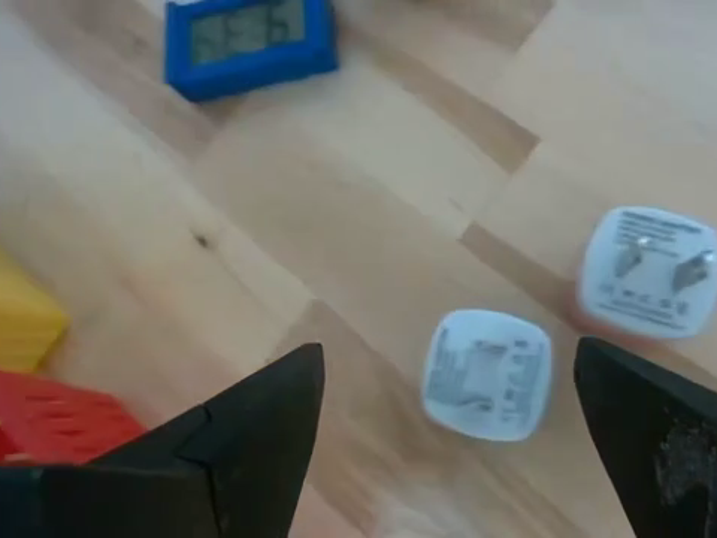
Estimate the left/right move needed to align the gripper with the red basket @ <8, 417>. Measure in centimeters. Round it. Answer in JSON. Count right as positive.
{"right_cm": -11}
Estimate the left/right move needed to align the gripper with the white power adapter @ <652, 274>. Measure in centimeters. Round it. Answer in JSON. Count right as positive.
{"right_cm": 5}
